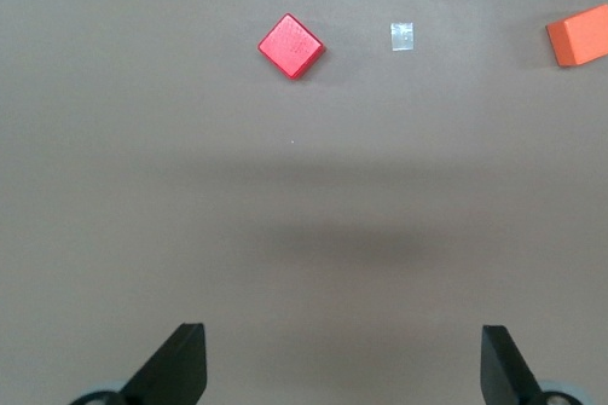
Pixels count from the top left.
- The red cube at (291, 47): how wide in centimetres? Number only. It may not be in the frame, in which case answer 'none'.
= 5.4
